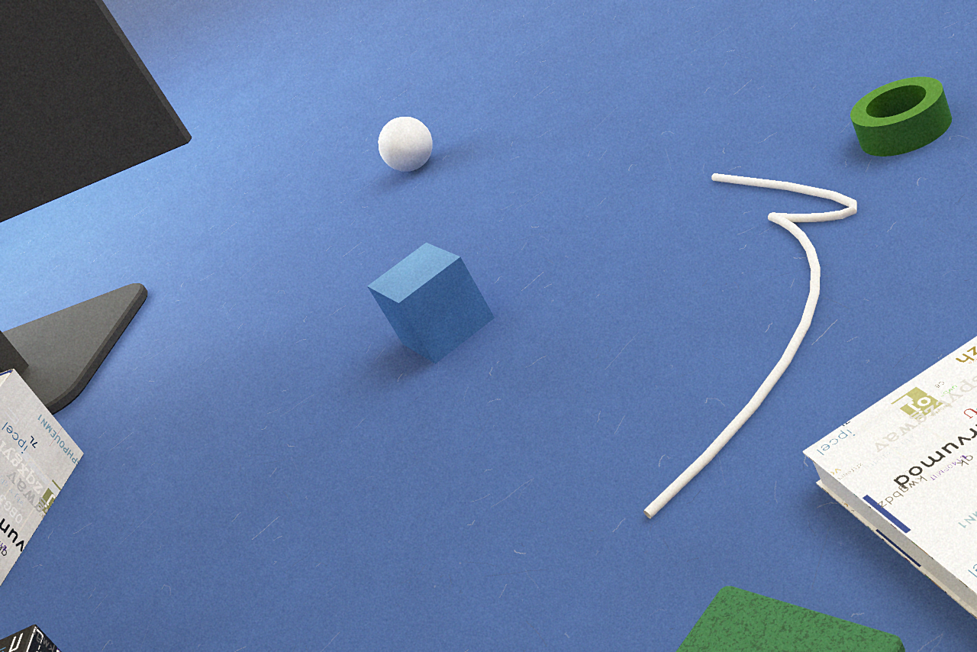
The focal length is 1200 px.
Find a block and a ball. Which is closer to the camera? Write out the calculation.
Block: pixel (431, 301), depth ≈ 67.9 cm
Ball: pixel (405, 143), depth ≈ 92.9 cm
Depths: 67.9 < 92.9
Closer to the camera: block
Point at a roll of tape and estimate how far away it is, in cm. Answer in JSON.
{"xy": [904, 126], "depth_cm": 63.2}
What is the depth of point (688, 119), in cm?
79.9
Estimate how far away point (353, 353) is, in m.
0.749
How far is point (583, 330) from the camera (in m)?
0.645
